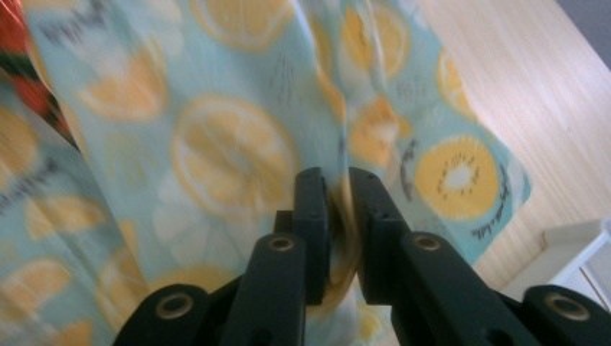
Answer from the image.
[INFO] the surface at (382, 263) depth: 77mm
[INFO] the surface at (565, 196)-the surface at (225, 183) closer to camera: the surface at (225, 183)
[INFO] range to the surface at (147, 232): 118mm
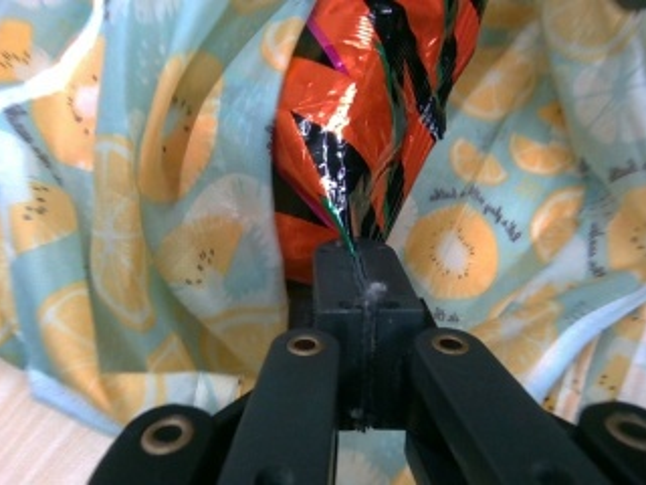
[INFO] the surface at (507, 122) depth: 229mm
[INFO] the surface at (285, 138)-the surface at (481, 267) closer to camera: the surface at (285, 138)
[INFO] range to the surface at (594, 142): 184mm
